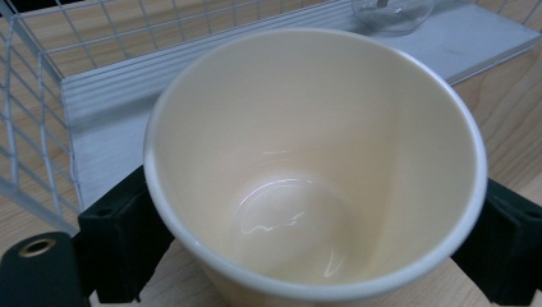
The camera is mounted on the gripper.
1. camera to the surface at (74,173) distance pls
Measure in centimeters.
Depth: 16.5 centimeters.
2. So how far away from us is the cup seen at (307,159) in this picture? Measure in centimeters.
Approximately 13.0 centimeters.
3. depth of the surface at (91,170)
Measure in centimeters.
Depth: 16.4 centimeters.
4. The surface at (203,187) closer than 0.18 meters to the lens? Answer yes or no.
Yes.
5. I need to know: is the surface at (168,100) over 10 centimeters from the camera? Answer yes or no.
No.
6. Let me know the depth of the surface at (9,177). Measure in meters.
I'd estimate 0.178 meters.
